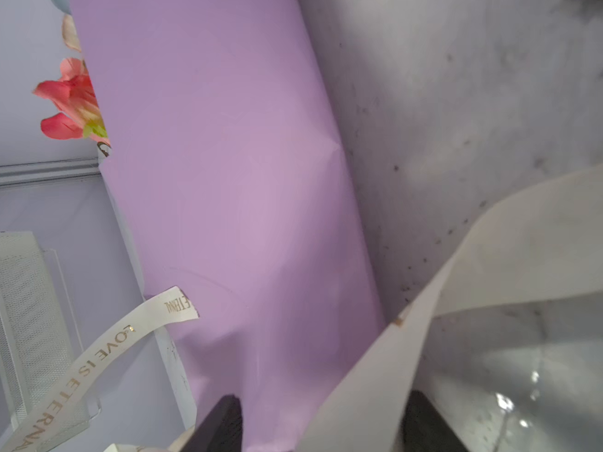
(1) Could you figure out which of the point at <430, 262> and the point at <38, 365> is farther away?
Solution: point at <38, 365>
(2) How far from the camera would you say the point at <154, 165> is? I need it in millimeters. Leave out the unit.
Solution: 130
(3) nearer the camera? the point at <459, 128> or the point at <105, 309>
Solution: point at <459, 128>
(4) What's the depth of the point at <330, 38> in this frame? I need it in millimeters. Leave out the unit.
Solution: 99
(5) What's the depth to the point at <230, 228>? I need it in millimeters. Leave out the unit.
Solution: 118
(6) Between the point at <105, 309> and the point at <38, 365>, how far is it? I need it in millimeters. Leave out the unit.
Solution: 189
